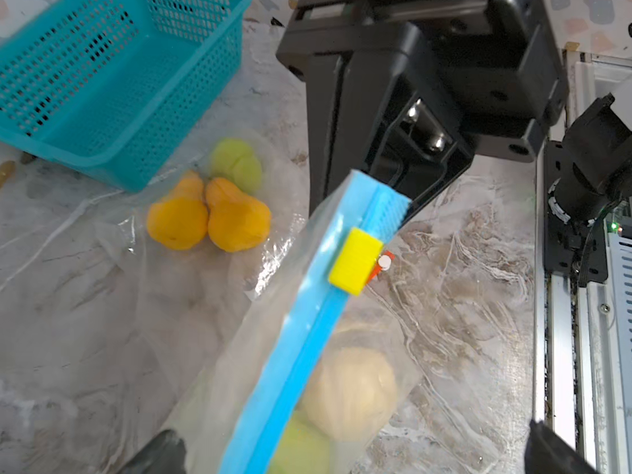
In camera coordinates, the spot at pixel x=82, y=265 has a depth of 51 cm.
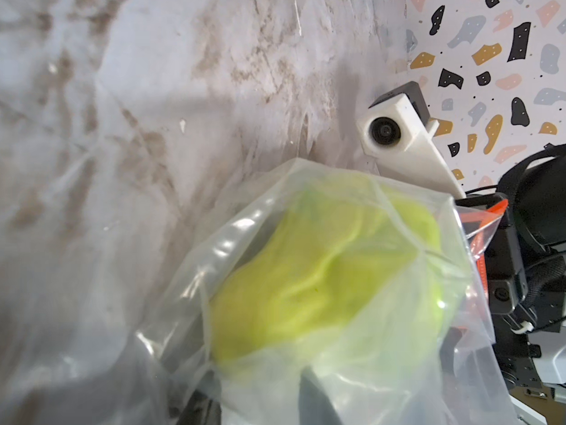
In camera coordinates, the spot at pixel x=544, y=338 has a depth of 33 cm.
